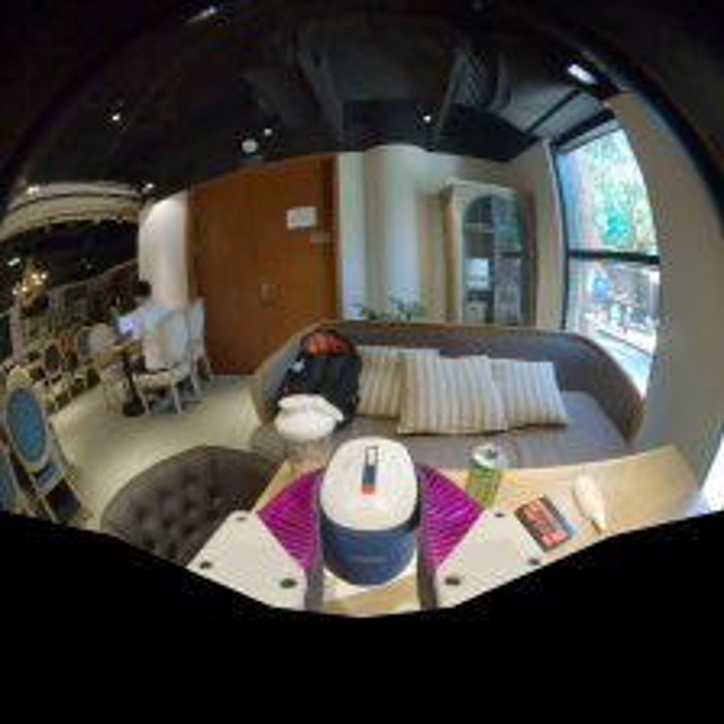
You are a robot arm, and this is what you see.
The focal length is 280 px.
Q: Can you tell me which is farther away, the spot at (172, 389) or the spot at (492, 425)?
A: spot at (172, 389)
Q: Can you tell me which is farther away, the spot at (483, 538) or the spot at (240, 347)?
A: spot at (240, 347)
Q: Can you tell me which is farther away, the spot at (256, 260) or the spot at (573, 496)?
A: spot at (256, 260)
